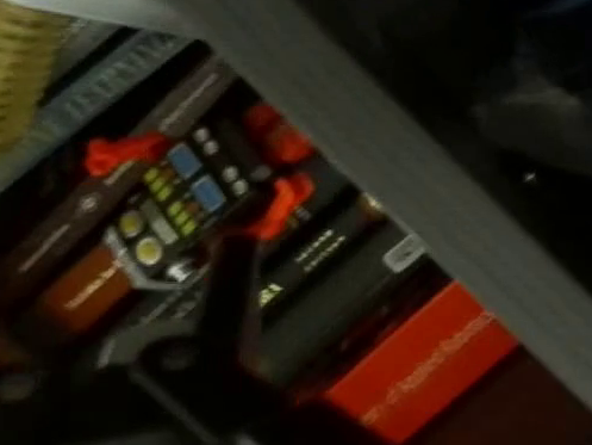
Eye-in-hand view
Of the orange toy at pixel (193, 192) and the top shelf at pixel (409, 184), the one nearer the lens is the top shelf.
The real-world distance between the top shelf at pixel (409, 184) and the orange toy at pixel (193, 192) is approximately 3.7 inches.
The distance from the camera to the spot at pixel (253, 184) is 12.3 inches.
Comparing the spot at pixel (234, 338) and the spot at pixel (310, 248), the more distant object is the spot at pixel (310, 248).
